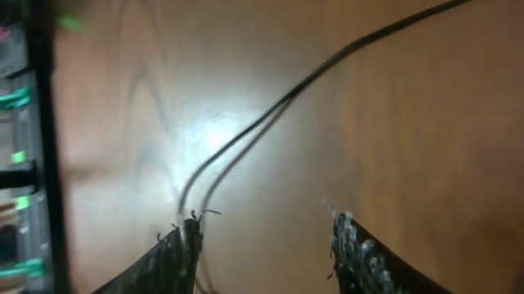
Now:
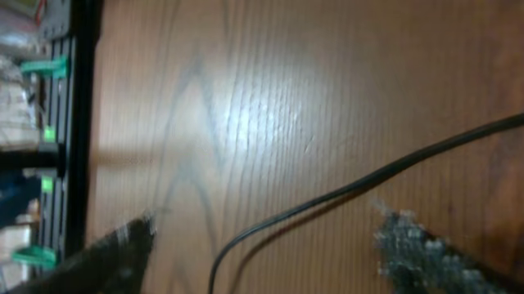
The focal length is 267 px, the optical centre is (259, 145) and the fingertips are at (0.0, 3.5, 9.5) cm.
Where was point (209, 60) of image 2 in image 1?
[150, 65]
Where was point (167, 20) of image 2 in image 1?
[112, 44]
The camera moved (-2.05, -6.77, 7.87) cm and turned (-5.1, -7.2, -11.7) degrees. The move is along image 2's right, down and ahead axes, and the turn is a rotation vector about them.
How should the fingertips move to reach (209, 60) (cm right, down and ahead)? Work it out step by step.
Same point in image 1: (150, 65)
Lens distortion: small
Corrected for the turn = (150, 65) rotated by (5.1, 7.2, 11.7) degrees = (205, 25)
Shift in y = 25 - 60 = -35 px
Pixels from centre = 25 - 145 = -120 px
Depth = (focal length · move down - pixels from centre · move ahead) / shift = (267 · (-6.77) - (-120) · 7.87) / (-35) = (-1807.59 - (-944.4)) / (-35) = -863.19 / (-35) = 24.7 cm
Right of the camera = (x - centre x) · depth / focal length = (209 - 259) · 24.7 / 267 = -4.6 cm
Down from the camera = (y - centre y) · depth / focal length = (60 - 145) · 24.7 / 267 = -7.9 cm
Offset = (right, down, depth) - fingertips = (-4.6, -7.9, 24.7) - (0.0, 3.5, 9.5) = (-4.6, -11.4, 15.2) cm
Would the fingertips close on that exact spot? no
